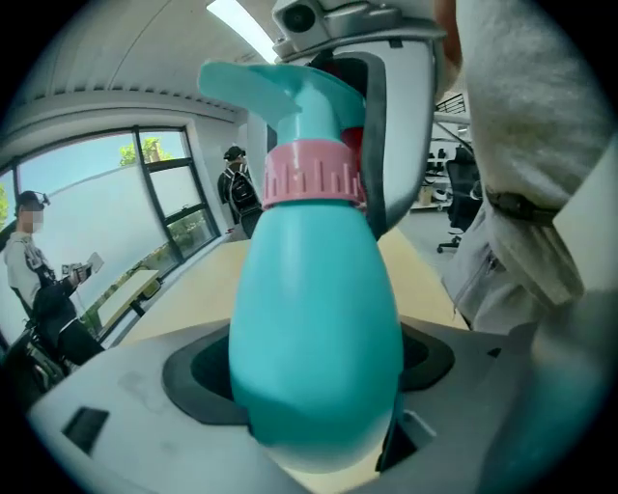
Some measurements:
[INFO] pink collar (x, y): (312, 180)
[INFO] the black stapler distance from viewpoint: Not in the image.
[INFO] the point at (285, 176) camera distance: 0.1 m.
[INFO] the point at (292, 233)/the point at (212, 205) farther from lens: The point at (212, 205).
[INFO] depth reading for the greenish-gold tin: Can't see any greenish-gold tin.
